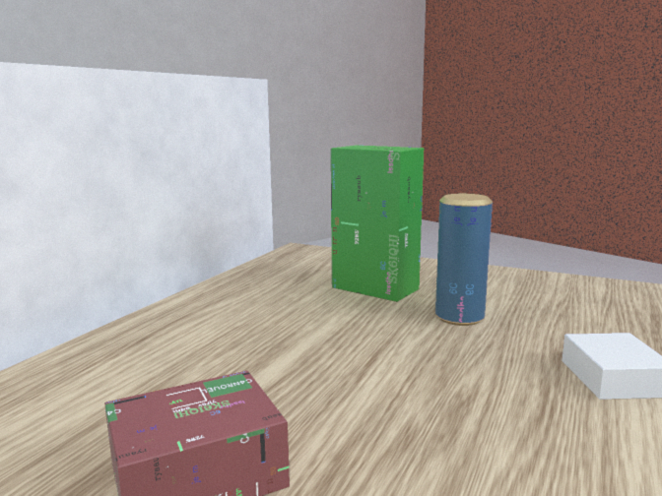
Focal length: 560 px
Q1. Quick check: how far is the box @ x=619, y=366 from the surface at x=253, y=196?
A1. about 61.6 cm

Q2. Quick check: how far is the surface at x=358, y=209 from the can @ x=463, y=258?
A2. about 15.3 cm

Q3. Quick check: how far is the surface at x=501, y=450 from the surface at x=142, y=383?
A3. about 29.3 cm

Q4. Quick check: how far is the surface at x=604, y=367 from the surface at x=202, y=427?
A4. about 30.9 cm

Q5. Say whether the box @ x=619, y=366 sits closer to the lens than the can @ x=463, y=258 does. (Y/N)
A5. Y

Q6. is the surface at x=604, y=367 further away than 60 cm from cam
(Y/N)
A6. N

